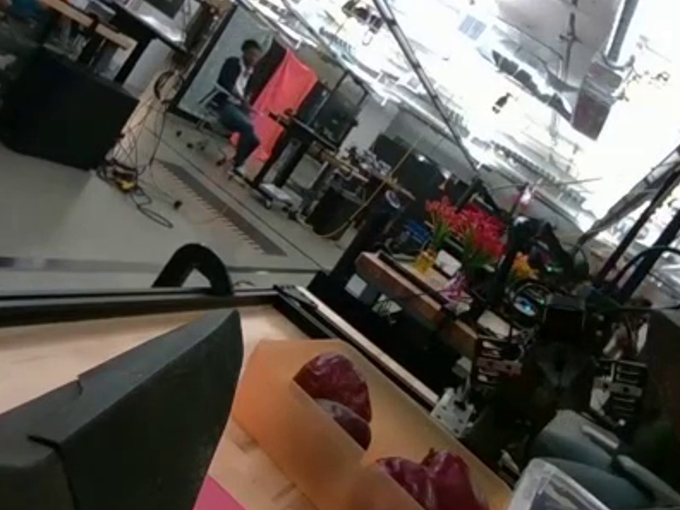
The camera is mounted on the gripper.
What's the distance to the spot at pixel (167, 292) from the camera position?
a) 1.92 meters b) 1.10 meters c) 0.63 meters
c) 0.63 meters
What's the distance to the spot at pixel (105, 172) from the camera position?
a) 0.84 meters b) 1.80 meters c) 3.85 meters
c) 3.85 meters
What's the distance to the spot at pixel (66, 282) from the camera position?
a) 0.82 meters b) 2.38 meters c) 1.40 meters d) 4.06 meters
b) 2.38 meters
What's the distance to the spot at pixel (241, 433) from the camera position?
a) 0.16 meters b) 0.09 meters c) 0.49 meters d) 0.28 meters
c) 0.49 meters
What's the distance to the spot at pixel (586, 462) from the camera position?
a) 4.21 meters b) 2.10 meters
b) 2.10 meters
